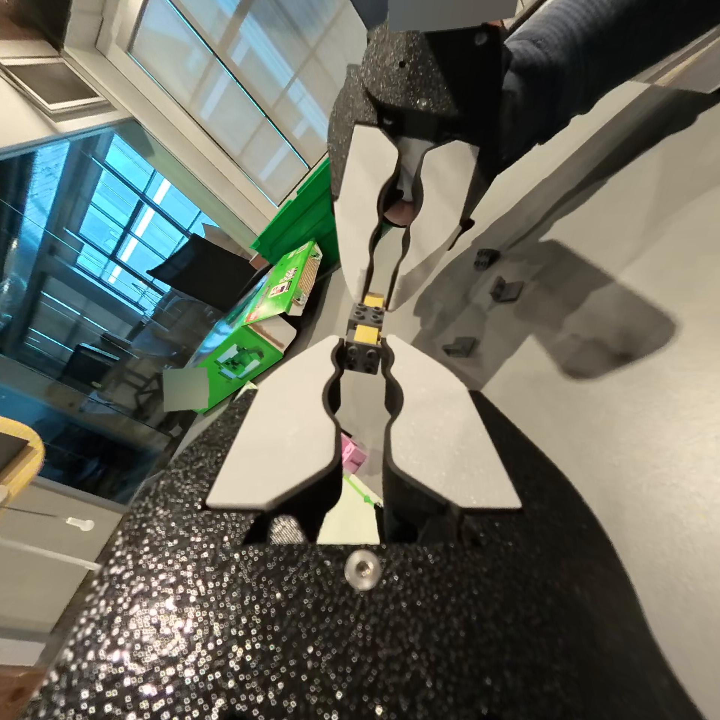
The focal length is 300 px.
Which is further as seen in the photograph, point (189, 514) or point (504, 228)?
point (504, 228)

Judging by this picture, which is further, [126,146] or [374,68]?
[126,146]

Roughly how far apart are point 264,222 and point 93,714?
4.729 m

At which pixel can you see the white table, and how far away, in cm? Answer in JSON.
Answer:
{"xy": [584, 428], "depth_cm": 13.3}

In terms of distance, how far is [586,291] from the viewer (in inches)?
6.82

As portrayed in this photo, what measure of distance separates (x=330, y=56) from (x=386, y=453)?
4323 millimetres

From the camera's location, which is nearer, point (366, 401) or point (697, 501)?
point (697, 501)

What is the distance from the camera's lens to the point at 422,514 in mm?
69

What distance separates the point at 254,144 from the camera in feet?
12.194

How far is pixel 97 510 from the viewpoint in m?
2.895

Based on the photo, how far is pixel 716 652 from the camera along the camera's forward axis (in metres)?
0.080

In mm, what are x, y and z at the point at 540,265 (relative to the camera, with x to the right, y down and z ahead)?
(126, -66, 211)

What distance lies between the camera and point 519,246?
0.239 meters

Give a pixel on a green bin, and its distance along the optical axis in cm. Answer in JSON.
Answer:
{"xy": [300, 226], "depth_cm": 54.3}

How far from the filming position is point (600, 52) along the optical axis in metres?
0.191

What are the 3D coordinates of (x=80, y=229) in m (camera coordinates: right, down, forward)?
(-3.769, -1.755, 4.068)

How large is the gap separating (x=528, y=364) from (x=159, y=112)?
4.994 metres

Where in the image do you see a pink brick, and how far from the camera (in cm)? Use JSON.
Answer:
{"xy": [352, 453], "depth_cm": 20.9}

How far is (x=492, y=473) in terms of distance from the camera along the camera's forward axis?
0.070 meters

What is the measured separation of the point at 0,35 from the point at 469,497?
4.881 meters
